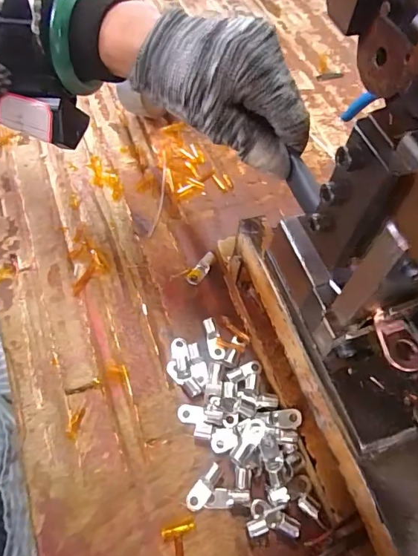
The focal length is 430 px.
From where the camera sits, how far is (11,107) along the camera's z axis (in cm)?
30.2

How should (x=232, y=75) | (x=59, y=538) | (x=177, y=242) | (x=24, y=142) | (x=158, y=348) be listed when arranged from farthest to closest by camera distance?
1. (x=24, y=142)
2. (x=177, y=242)
3. (x=158, y=348)
4. (x=59, y=538)
5. (x=232, y=75)

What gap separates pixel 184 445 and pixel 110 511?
0.202 feet

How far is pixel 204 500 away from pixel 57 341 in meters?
0.157

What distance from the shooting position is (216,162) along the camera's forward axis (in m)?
0.462

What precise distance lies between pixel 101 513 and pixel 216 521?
74mm

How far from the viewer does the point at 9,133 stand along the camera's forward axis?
44.2cm

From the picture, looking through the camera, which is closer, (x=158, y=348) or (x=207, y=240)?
(x=158, y=348)

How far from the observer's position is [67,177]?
0.427m

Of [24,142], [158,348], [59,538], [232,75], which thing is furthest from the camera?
[24,142]

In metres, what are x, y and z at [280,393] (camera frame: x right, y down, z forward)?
(0.052, 0.084, 0.321)

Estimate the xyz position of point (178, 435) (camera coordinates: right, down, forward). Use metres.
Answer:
(-0.021, 0.111, 0.310)

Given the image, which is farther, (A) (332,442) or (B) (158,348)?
(B) (158,348)

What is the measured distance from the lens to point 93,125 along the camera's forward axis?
46.8 cm

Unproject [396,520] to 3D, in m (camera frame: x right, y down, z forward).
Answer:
(0.092, 0.120, 0.218)

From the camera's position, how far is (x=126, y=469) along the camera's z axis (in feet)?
0.967

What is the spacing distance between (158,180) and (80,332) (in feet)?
0.577

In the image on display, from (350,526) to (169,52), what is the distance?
305 mm

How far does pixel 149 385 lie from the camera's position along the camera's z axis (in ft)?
1.071

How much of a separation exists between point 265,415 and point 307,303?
0.108 metres

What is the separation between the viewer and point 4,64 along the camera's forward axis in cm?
29.0

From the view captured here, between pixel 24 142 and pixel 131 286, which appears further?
pixel 24 142

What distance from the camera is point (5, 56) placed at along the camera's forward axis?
0.284 meters
